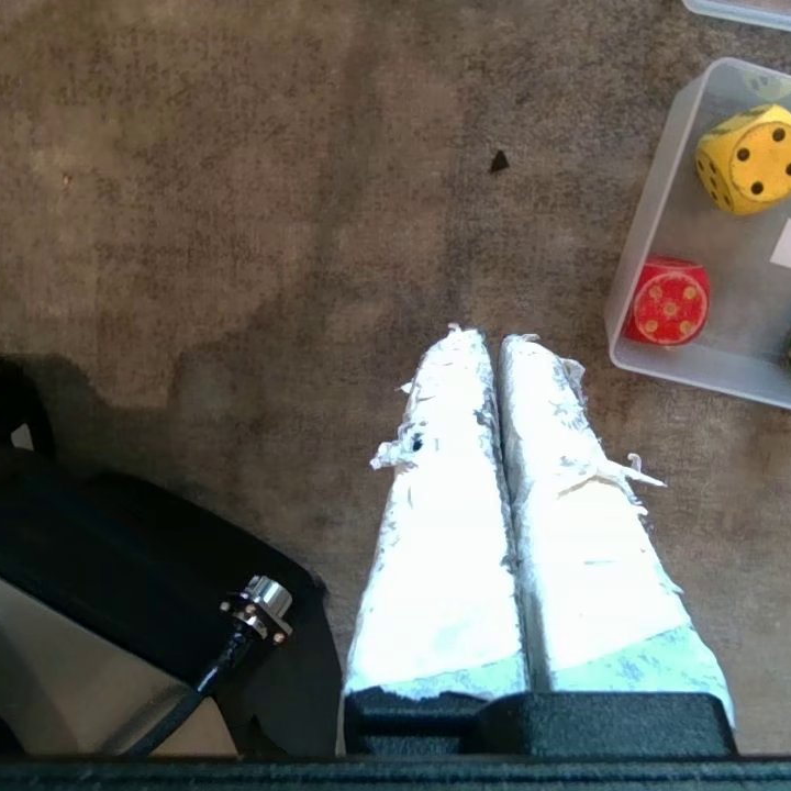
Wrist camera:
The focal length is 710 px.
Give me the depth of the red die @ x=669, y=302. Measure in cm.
About 43.6 centimeters from the camera.
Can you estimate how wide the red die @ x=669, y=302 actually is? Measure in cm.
Something like 4.8 centimeters.
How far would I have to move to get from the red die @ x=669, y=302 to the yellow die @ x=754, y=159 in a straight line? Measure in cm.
9.2 centimeters
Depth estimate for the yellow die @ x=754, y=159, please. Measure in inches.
It's about 15.9 inches away.
